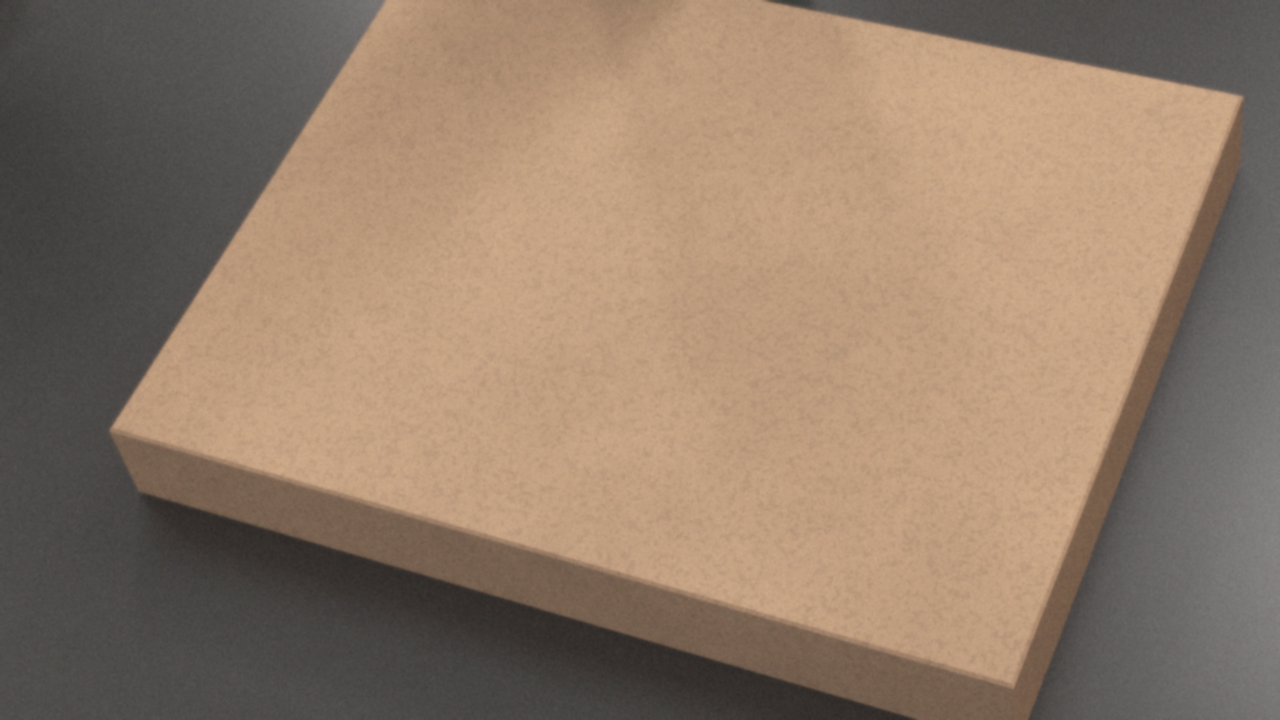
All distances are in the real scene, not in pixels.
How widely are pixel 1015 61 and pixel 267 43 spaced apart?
0.744 ft

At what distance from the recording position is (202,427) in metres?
0.673

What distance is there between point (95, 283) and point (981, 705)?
0.285 m

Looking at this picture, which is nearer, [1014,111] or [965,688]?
[965,688]

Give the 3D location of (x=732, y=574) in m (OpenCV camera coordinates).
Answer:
(0.021, 0.050, 0.624)

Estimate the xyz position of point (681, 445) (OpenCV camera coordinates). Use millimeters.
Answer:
(10, 21, 649)

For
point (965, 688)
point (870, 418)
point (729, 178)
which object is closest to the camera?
point (965, 688)

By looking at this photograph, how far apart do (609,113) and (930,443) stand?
0.464 feet

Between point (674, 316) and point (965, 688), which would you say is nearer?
point (965, 688)

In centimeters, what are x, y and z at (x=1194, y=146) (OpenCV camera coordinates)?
(14.1, -5.4, 68.4)

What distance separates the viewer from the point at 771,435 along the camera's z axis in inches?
25.47

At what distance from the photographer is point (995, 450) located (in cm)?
63.5

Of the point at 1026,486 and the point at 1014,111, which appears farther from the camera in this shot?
the point at 1014,111

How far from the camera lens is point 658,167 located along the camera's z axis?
0.706 metres

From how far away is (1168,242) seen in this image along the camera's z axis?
66.6cm

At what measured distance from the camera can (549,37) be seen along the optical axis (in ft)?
2.433

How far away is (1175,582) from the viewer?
2.094 feet

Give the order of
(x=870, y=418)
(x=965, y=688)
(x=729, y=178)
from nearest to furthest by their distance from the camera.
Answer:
(x=965, y=688)
(x=870, y=418)
(x=729, y=178)

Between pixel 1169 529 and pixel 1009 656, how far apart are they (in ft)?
0.231

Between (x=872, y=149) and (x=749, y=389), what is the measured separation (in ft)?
0.270

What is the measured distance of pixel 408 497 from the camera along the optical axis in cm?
65.1

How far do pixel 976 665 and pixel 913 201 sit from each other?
13.9 centimetres

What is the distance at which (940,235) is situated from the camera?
678mm
